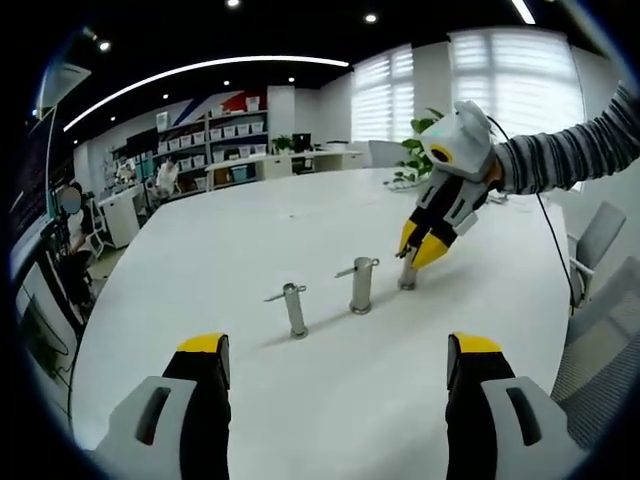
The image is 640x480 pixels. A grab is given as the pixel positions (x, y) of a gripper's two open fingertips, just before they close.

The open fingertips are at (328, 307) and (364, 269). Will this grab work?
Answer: Yes

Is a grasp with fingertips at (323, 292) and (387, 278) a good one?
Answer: Yes

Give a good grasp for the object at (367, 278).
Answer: [[347, 276], [371, 296]]

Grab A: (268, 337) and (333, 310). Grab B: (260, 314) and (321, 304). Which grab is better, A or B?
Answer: B

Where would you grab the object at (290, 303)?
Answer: [[278, 323], [308, 301]]

